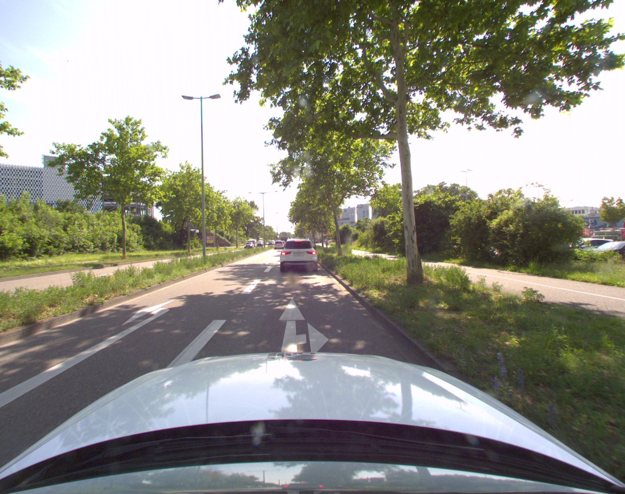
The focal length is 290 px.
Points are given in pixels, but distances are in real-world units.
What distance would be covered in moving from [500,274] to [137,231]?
52.2 m

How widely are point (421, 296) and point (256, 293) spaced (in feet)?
14.3

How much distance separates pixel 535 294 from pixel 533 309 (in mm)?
2165

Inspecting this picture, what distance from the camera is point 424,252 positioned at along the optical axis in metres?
24.6

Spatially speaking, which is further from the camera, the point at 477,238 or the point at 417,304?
the point at 477,238

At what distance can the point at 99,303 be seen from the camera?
6.37 meters

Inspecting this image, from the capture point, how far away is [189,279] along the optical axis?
39.1 ft

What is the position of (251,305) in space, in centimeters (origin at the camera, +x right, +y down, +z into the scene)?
(-148, 135, 683)

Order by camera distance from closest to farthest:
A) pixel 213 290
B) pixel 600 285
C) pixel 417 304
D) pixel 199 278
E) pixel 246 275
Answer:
pixel 417 304, pixel 213 290, pixel 600 285, pixel 199 278, pixel 246 275

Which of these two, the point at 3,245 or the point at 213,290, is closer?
the point at 213,290

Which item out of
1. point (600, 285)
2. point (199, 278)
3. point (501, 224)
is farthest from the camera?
point (501, 224)

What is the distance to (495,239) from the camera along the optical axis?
16019mm

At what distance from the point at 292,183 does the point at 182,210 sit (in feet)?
55.5

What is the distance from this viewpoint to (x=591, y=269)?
11734 mm

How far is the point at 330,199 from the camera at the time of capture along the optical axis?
24.7 m

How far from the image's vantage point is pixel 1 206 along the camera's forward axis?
2820cm

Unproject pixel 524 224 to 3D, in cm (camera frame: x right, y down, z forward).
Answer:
(927, -98, 1389)

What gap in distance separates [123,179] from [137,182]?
3.15 meters

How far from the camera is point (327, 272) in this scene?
45.6 ft

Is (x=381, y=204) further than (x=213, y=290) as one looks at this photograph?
Yes

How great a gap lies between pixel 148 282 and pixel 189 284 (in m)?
1.53

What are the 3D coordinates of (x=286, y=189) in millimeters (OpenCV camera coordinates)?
(-2319, -4744, 24458)

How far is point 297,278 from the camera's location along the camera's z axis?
11955mm
